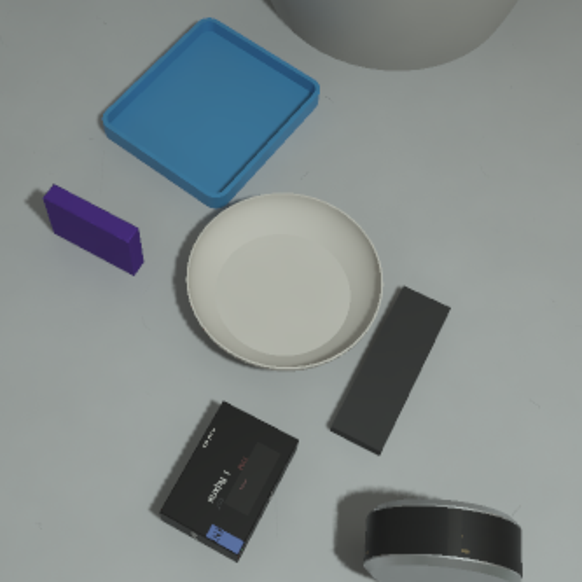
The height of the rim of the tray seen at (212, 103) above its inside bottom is 0.01 m.
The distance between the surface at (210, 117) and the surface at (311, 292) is 0.16 m.
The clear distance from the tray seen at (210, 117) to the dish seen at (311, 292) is 0.02 m.
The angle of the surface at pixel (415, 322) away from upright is 90°.
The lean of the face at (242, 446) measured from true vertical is 90°.
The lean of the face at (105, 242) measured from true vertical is 1°.
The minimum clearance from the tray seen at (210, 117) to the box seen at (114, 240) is 0.06 m.
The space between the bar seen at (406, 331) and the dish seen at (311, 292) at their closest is 0.01 m.
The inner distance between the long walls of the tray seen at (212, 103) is 0.11 m.
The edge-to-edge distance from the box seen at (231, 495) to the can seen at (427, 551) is 0.06 m.
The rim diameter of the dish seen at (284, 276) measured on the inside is 0.13 m.
